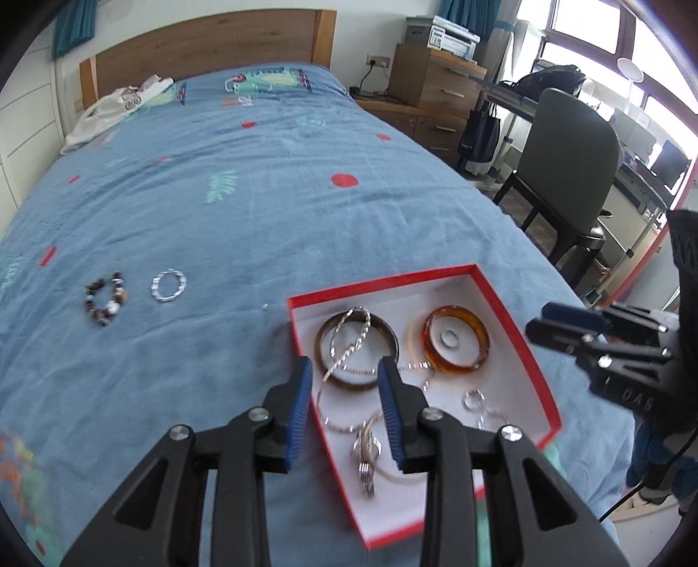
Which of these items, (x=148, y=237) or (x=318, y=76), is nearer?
(x=148, y=237)

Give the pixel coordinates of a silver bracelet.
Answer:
(169, 287)

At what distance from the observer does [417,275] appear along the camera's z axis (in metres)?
0.253

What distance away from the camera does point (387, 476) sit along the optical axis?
0.567 ft

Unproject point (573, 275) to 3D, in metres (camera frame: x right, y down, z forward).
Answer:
(1.152, -0.091, 0.996)

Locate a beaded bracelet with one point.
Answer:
[106, 298]

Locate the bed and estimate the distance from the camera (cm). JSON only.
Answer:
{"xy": [261, 195], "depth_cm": 36.3}

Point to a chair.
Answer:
(568, 165)

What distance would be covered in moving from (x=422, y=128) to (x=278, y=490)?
179.1 cm

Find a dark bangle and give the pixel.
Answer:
[389,333]

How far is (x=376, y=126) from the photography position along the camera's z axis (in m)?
0.693

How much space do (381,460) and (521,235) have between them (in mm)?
449

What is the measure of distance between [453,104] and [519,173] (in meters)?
0.845

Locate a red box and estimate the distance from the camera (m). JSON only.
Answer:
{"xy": [497, 301], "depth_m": 0.246}

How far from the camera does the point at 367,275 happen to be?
29.1 cm

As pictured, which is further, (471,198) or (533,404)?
(471,198)

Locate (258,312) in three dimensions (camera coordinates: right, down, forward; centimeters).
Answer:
(-8.2, 1.7, 24.0)

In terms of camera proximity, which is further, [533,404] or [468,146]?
[468,146]

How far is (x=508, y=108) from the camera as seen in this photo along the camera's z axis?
36.56 inches

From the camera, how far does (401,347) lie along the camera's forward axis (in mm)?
243

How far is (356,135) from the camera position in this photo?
587mm

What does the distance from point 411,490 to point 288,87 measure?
1299 mm

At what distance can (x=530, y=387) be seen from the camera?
0.209 meters
